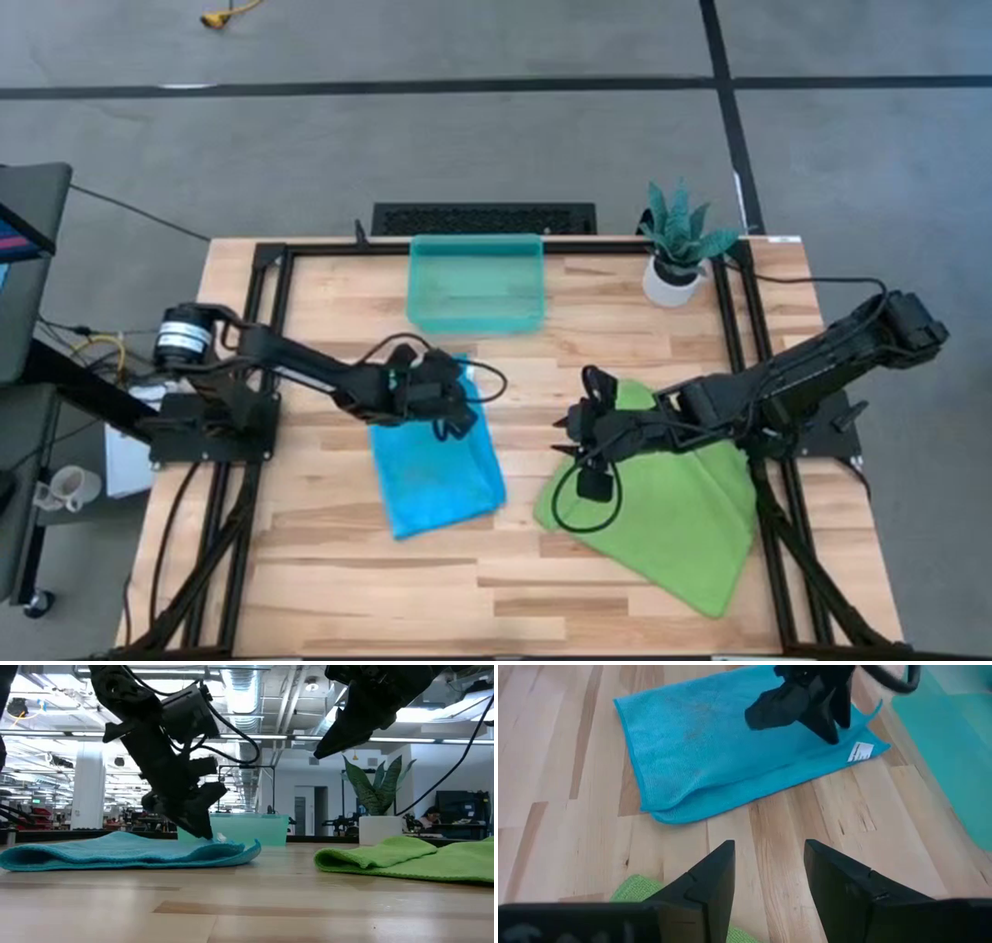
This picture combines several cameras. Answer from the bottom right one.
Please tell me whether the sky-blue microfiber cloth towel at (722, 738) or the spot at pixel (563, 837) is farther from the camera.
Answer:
The sky-blue microfiber cloth towel at (722, 738).
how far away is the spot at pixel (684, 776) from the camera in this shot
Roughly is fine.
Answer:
Approx. 27 centimeters.
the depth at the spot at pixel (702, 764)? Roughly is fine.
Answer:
Approx. 28 centimeters.
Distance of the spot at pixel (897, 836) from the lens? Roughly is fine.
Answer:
Approx. 26 centimeters.
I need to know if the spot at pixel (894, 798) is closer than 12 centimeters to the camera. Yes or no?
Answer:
No.
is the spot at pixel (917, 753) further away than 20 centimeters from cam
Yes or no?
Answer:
Yes.
